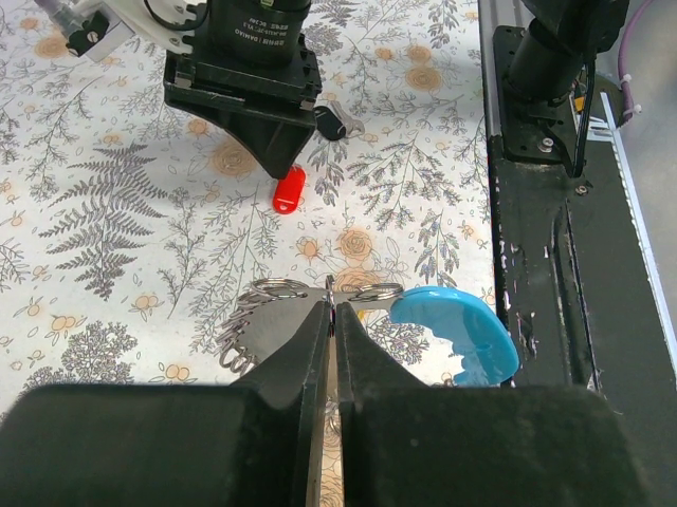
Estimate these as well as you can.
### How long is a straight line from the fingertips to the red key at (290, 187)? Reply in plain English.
The distance separating the red key at (290, 187) from the fingertips is 22.2cm.

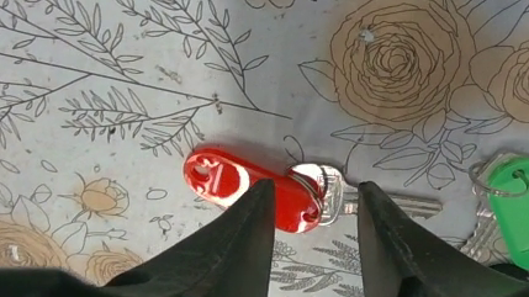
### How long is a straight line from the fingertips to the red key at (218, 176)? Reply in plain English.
The distance separating the red key at (218, 176) from the fingertips is 3.3cm.

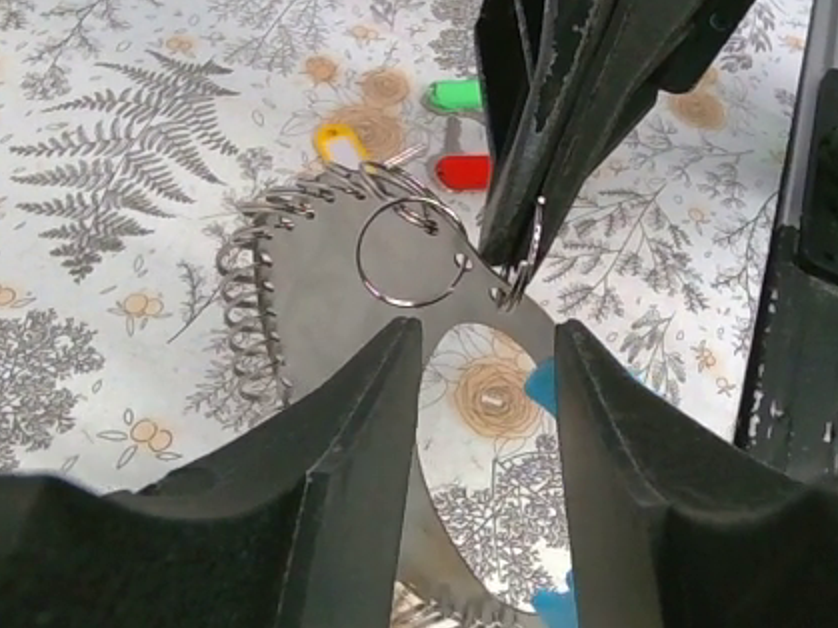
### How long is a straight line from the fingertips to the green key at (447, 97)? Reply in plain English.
The distance separating the green key at (447, 97) from the fingertips is 32.5cm.

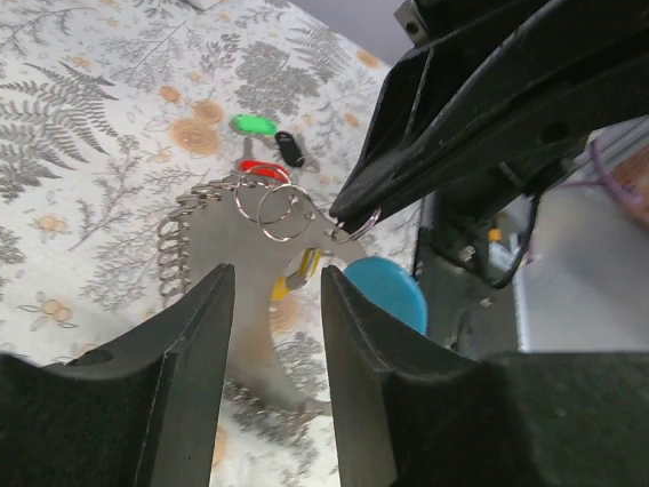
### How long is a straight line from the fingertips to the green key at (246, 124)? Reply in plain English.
The distance separating the green key at (246, 124) from the fingertips is 30.5cm.

